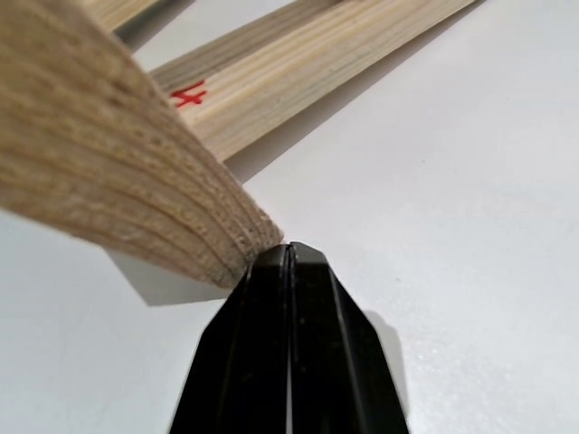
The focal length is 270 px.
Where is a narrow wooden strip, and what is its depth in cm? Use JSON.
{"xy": [101, 162], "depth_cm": 5.8}
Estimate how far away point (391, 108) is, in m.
0.135
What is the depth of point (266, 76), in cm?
11.2
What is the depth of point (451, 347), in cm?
8.3
